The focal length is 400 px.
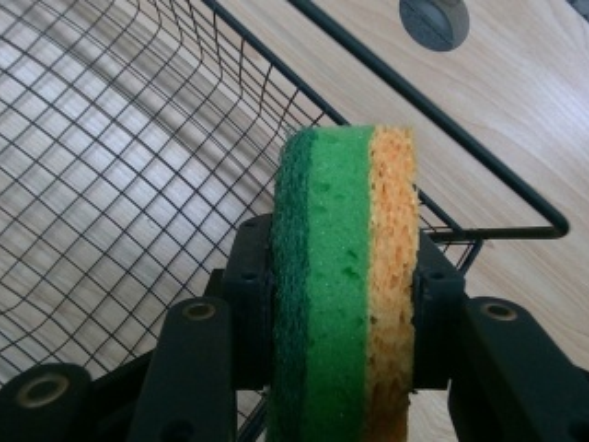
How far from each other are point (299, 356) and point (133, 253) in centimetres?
14.2

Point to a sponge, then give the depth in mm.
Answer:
[345,277], 72 mm

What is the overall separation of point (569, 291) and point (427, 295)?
0.23 meters

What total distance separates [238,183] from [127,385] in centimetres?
14.9

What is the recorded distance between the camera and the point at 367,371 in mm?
71

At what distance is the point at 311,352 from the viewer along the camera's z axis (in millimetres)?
71

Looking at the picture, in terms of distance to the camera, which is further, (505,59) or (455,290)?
(505,59)

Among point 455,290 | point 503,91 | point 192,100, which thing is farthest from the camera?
point 503,91

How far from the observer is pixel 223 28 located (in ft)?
0.70

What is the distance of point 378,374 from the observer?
7.1 centimetres

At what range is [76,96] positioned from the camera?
193 millimetres

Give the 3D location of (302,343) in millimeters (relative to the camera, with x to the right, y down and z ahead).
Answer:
(1, 22, 72)

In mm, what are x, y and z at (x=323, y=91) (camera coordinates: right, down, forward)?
(16, -73, 226)

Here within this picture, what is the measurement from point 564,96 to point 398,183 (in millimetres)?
261

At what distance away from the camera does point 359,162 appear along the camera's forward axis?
0.250ft

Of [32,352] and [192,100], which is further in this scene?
[192,100]

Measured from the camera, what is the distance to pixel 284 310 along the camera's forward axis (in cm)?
7.6

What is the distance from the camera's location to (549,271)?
246 millimetres
